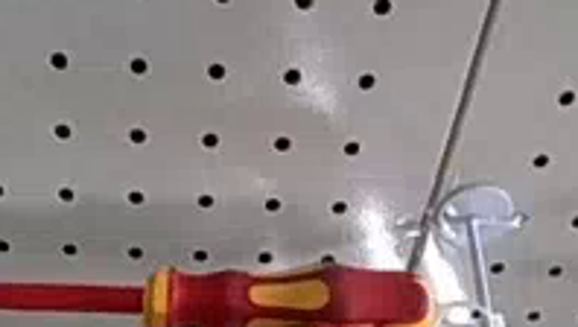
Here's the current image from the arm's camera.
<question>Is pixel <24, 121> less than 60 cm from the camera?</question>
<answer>yes</answer>
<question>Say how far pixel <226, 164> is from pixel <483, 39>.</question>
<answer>11 cm</answer>
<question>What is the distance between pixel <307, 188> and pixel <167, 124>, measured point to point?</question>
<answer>7 cm</answer>
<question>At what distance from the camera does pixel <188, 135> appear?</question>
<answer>25 cm</answer>
